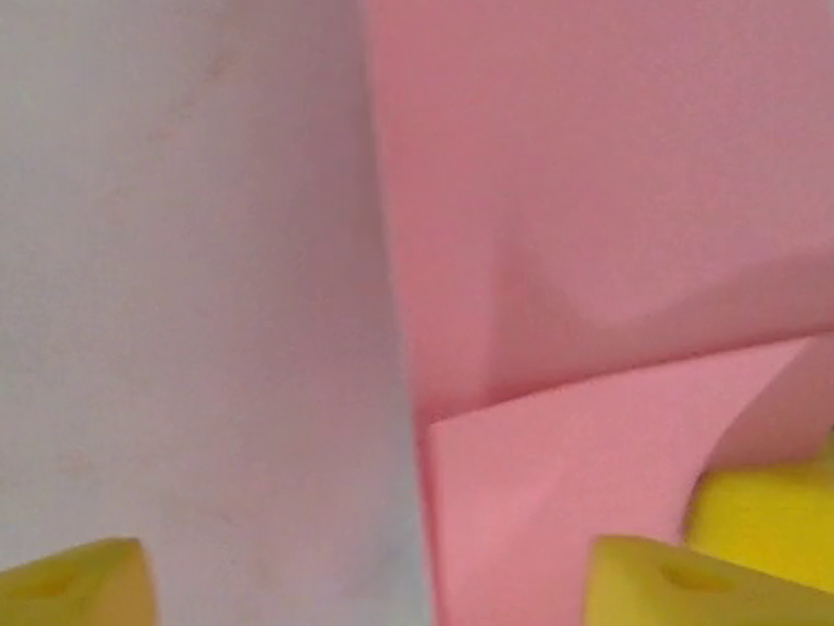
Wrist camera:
Is the gap between the fingertips and the sheet seen at (593, 130) smaller than 40 millimetres? Return a boolean.
=> False
